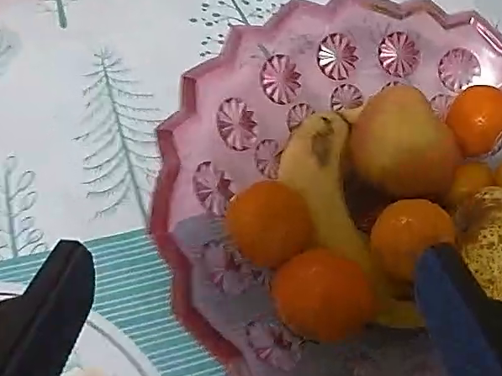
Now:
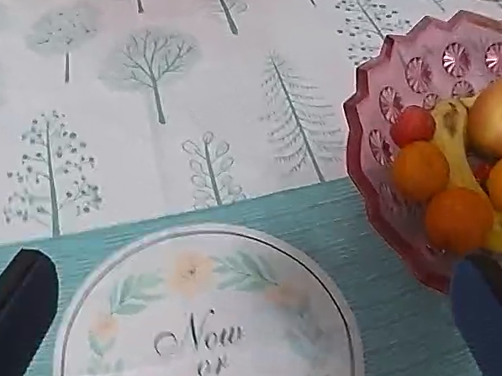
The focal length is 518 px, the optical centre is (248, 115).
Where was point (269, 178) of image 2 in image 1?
[78, 221]
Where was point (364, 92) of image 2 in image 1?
[190, 109]
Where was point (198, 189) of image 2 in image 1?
out of view
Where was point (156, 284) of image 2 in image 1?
out of view
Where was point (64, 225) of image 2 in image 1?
out of view
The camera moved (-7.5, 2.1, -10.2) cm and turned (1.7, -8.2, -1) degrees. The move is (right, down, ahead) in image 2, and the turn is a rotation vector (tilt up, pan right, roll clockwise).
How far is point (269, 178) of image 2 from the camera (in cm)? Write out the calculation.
Same point in image 1: (78, 221)
Lens distortion: too large to triangulate
Estimated depth ≈ 40.0 cm
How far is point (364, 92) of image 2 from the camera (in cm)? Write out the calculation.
Same point in image 1: (190, 109)
Lens distortion: small
Corrected for the turn = (190, 109) rotated by (-1.7, 8.2, 1) degrees = (264, 124)
Shift in x = 264 − 364 = -100 px
Pixels from centre = 264 − 248 = 16 px
Depth = (focal length × move right − pixels from centre × move ahead) / shift = (518 × (-7.5) − 16 × (-10.2)) / (-100) = (-3885 − (-163.2)) / (-100) = -3721.8 / (-100) = 37.2 cm
